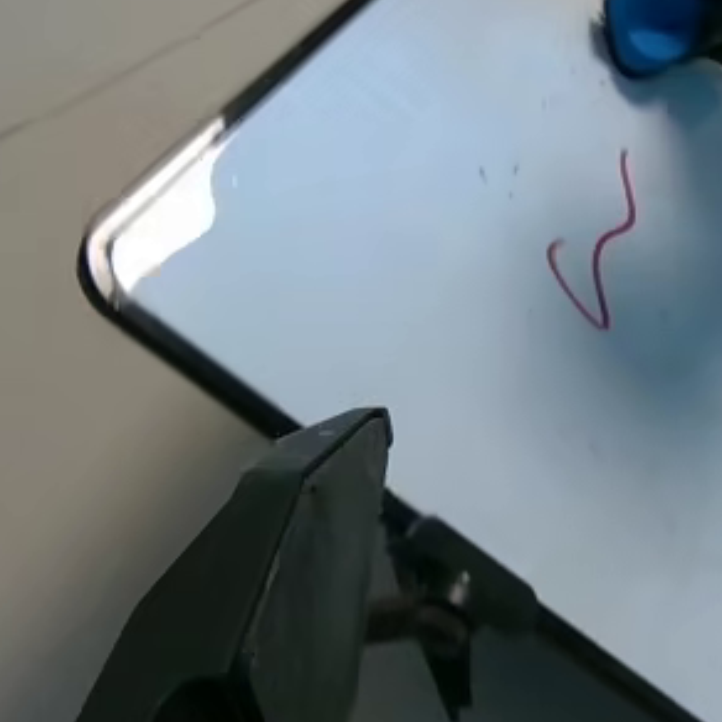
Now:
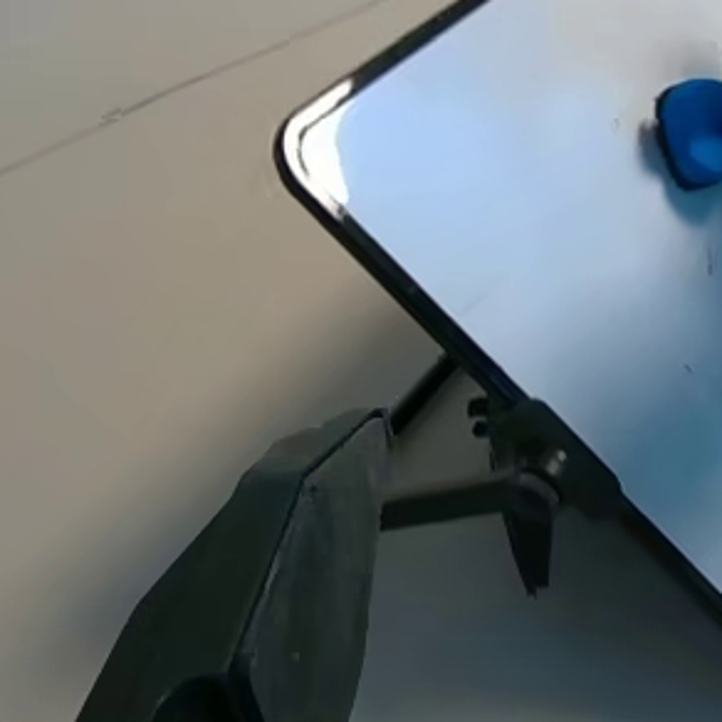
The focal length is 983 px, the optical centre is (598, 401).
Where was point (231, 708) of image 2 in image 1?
on the gripper
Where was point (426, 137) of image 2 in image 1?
[269, 233]
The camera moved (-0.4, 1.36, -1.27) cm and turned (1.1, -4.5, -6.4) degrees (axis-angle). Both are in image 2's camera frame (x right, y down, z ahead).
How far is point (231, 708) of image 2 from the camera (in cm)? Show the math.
Same point in image 1: it moves with the camera, so can't triangulate
Depth by eye ≈ 6.7 cm
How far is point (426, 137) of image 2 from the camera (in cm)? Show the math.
Same point in image 1: (269, 233)
Lens distortion: small
Without the rotation = (269, 233) rotated by (-1.1, 4.5, 6.4) degrees = (373, 225)
Shift in y = 225 - 137 = 88 px
Pixels from centre = 225 - 401 = -176 px
Depth = (focal length · move down - pixels from centre · move ahead) / shift = (983 · 1.36 - (-176) · (-1.27)) / 88 = (1336.88 - 223.52) / 88 = 1113.36 / 88 = 12.7 cm
